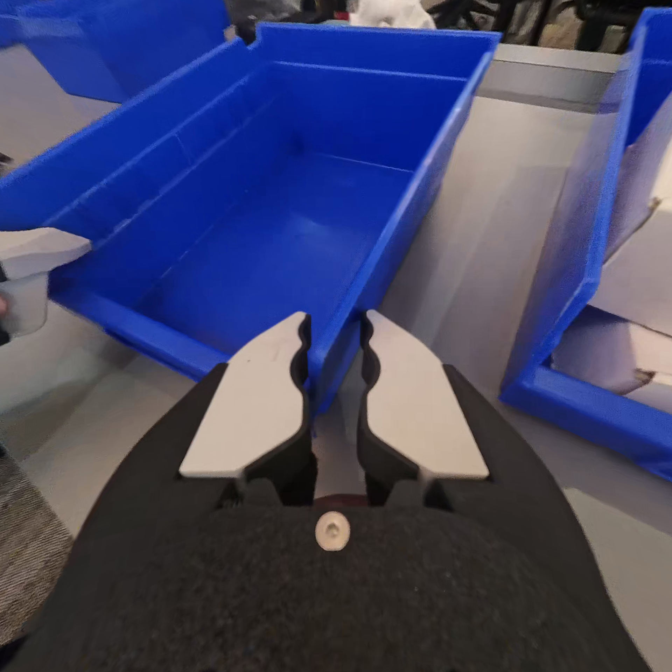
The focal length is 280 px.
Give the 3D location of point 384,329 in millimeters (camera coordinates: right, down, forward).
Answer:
(19, -3, 111)

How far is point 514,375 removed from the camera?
0.143m

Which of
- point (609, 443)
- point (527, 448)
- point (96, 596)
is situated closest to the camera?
point (96, 596)

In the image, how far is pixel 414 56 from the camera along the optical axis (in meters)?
0.221

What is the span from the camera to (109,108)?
47.5 cm

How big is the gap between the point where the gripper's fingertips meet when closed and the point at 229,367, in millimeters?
65

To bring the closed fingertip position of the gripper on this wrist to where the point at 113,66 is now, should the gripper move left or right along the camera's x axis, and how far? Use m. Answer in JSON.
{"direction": "left", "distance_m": 0.342}

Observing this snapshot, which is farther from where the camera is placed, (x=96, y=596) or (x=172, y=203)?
(x=172, y=203)

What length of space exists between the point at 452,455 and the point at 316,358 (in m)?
0.054

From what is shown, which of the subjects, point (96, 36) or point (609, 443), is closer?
point (609, 443)

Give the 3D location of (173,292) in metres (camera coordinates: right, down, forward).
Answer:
(-0.138, -0.037, 0.240)

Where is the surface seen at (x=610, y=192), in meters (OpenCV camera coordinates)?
(0.110, -0.057, 0.112)

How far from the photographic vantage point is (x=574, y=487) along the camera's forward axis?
0.150 m

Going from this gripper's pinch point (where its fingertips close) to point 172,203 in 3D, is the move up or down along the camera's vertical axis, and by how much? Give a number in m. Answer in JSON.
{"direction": "up", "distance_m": 0.101}

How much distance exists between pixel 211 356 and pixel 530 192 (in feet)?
1.032

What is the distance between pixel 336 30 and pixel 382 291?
0.764 feet

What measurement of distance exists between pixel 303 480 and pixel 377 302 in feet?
0.377

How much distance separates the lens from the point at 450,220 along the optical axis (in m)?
0.259

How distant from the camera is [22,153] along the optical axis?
419 mm

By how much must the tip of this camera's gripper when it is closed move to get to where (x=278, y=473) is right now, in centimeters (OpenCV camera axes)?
(-1.4, 4.4, -7.4)

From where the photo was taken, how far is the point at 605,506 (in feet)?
0.475

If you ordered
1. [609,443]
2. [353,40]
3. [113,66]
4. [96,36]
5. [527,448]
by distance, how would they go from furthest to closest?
[113,66] > [96,36] > [353,40] > [609,443] > [527,448]

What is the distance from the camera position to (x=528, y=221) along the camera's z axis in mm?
250

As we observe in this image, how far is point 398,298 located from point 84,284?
0.748ft

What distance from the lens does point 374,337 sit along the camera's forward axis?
0.350ft

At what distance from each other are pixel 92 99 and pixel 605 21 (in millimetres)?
1837
